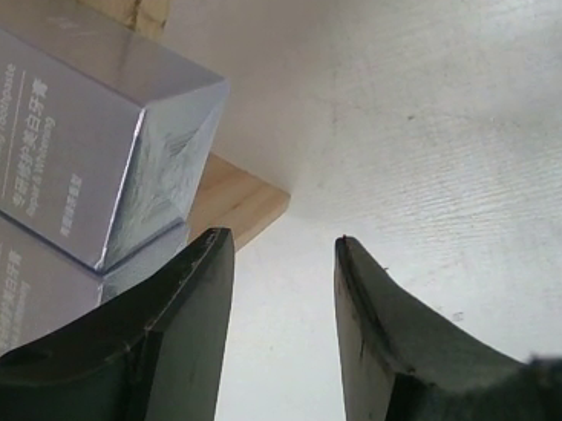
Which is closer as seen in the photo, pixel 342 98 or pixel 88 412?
pixel 88 412

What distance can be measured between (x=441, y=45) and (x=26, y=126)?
10.07 inches

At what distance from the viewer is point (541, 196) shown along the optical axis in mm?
335

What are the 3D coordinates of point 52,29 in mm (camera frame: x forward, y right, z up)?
(140, -53, 42)

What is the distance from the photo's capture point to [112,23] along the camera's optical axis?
0.157 metres

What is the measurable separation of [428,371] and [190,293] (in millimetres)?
47

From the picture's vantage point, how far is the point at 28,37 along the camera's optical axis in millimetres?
131

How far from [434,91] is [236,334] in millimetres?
237

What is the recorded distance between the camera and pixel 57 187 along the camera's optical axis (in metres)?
0.139

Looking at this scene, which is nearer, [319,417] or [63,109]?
[63,109]

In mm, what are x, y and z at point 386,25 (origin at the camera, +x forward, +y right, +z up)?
(341, 61, 107)

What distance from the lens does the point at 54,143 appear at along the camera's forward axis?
0.442 ft

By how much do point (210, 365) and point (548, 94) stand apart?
266mm

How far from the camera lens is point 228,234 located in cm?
14.8

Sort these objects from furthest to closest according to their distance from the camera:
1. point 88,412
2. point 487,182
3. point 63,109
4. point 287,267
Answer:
1. point 287,267
2. point 487,182
3. point 63,109
4. point 88,412

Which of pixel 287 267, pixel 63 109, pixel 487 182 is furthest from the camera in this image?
pixel 287 267

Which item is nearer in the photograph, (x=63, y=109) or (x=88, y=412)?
(x=88, y=412)

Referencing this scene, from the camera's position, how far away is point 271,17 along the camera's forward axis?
368mm

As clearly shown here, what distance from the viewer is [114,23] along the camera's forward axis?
0.157 m

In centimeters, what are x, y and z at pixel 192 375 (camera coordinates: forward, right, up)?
(10.4, -1.5, -2.8)

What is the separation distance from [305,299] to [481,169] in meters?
0.155

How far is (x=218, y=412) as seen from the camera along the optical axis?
0.500 meters

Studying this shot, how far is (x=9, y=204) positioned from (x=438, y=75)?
10.11 inches
